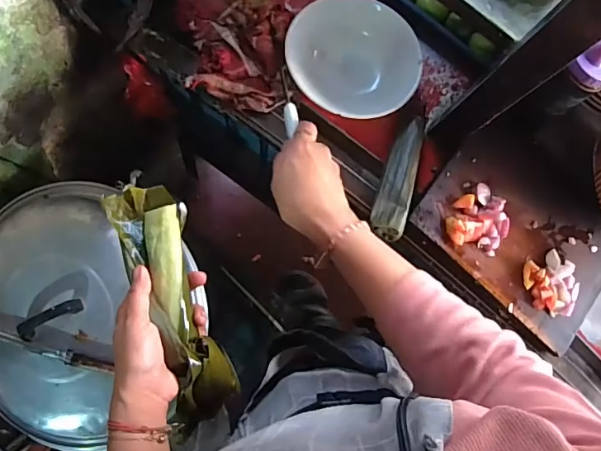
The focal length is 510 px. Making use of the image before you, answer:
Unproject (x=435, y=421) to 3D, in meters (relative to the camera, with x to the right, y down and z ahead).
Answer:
(0.074, 0.102, 0.249)

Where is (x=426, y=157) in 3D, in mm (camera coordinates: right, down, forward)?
(153, -83, 597)

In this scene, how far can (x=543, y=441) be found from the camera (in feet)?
0.696

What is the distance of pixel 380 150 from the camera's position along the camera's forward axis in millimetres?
588

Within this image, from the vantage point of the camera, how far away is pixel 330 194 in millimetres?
467

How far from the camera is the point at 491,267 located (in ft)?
1.788

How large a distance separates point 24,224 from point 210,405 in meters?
0.373

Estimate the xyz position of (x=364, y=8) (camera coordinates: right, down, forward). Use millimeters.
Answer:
(80, -260, 565)

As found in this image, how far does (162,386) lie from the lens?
0.405 meters

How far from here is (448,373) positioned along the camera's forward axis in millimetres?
367

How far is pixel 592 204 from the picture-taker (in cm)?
57.0

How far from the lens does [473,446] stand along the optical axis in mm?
227

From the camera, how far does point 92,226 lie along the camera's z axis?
0.611m
